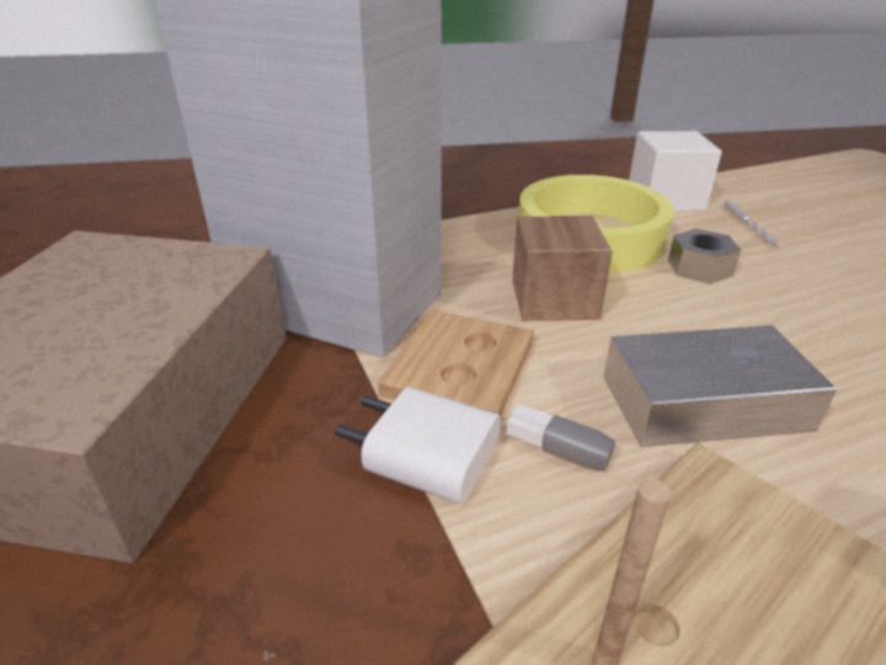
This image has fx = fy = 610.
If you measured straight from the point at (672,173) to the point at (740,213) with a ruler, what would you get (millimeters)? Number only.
54

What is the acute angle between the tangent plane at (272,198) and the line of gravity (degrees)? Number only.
0

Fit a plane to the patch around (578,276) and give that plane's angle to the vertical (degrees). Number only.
0

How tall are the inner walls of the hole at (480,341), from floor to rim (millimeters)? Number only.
5

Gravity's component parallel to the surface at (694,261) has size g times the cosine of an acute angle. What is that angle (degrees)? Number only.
0

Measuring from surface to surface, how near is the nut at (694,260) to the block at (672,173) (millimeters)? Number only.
63

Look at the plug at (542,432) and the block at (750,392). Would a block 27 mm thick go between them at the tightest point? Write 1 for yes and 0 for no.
0

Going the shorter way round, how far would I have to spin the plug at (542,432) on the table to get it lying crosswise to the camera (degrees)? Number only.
31

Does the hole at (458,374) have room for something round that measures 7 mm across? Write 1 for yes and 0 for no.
1

